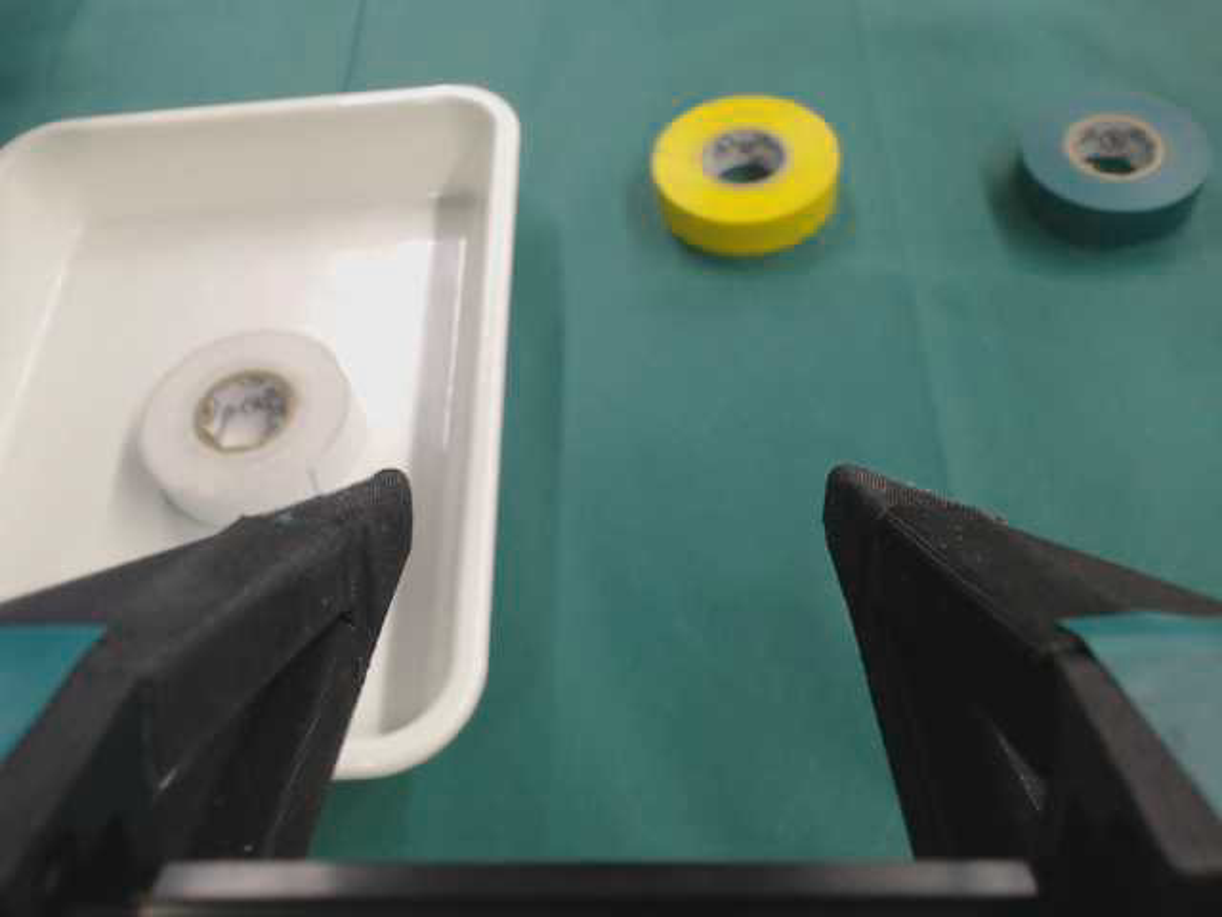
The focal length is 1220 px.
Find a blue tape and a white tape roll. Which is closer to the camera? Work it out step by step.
Blue tape: pixel (1114, 170), depth ≈ 49.8 cm
White tape roll: pixel (252, 428), depth ≈ 44.5 cm
Comparison: 44.5 < 49.8
Closer: white tape roll
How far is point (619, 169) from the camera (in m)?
0.53
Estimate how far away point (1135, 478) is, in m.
0.41
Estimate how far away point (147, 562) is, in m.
0.12
